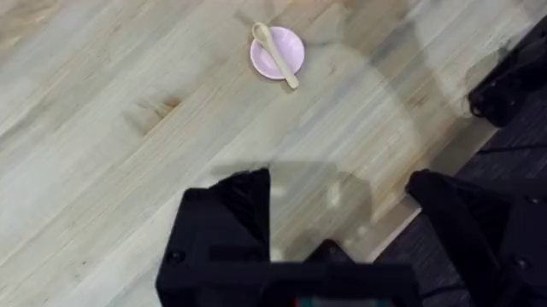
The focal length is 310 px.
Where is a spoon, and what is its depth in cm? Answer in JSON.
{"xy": [261, 30], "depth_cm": 45.3}
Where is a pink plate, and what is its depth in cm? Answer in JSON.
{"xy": [289, 43], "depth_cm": 45.9}
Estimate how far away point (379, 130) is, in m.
0.462
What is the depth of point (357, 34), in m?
0.473
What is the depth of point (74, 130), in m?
0.439
